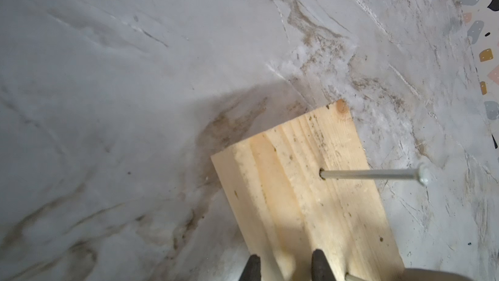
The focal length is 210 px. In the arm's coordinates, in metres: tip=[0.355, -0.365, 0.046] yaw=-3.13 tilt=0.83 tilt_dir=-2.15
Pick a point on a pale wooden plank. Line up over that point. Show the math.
Pale wooden plank: at (305, 198)
Where the gripper would land: (278, 265)
Offset right in the picture ≈ 0.009 m
Offset up in the picture ≈ 0.028 m
Picture right, in the arm's axes = (cos(yaw), sin(yaw)) = (cos(-3.13), sin(-3.13)) = (-1.000, -0.012)
Picture up, in the arm's axes = (-sin(yaw), cos(yaw)) = (0.012, -1.000)
Move = offset right · picture right + offset up · picture up = 0.009 · (-1.000, -0.012) + 0.028 · (0.012, -1.000) = (-0.009, -0.028) m
New position = tip + move = (0.355, -0.365) + (-0.009, -0.028) = (0.346, -0.393) m
Length of the move = √((-0.009)² + (-0.028)²) = 0.029 m
Lined up before moving (within 0.02 m)? 0.029 ≥ 0.02, so no
